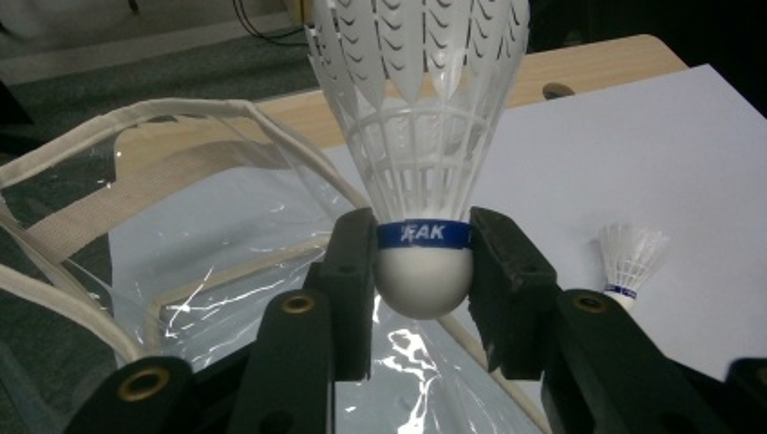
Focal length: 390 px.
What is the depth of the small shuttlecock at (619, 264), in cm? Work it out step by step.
Physical size ≈ 6.0 cm
Endpoints: (606, 284), (643, 228)
Size in the image = √((643 - 606)² + (284 - 228)²) = 67 px
Depth = focal length × physical size / size in the image = 390 × 6.0 / 67 = 34.9 cm
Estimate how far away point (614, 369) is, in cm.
5.6
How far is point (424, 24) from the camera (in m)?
0.071
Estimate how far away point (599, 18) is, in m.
1.361
